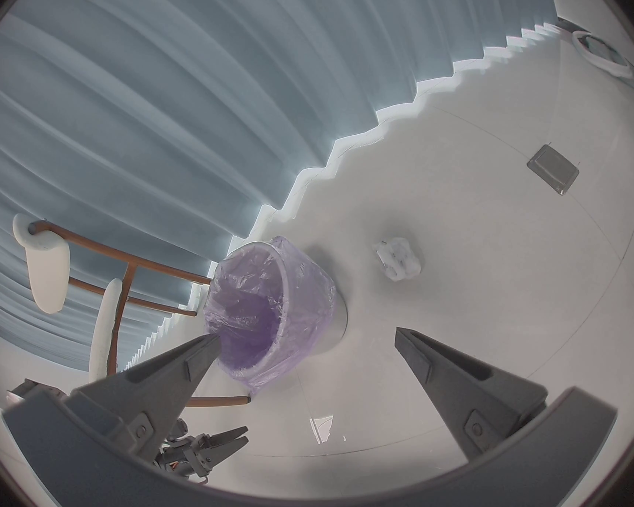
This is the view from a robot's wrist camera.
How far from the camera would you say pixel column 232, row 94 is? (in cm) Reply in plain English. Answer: Seen from the camera, pixel column 232, row 94 lies at a depth of 40.0 cm.
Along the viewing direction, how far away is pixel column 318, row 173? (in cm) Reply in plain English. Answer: From where the picture was taken, pixel column 318, row 173 is about 69.0 cm away.
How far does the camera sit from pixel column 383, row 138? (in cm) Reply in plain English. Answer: The distance from the camera to pixel column 383, row 138 is 57.0 cm.
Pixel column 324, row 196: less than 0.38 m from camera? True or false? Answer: False
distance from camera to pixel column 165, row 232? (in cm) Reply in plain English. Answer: From where the picture was taken, pixel column 165, row 232 is about 58.3 cm away.
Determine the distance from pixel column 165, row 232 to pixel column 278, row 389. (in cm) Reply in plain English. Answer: The real-world distance between pixel column 165, row 232 and pixel column 278, row 389 is approximately 65.8 cm.
